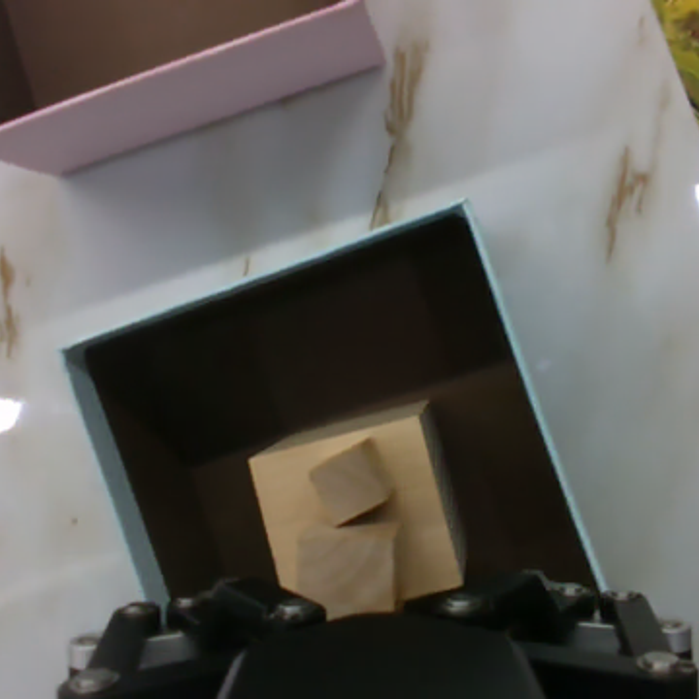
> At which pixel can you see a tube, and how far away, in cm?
I can't tell, because I don't see any tube.
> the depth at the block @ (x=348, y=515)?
Approx. 27.5 centimetres
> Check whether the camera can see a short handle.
No
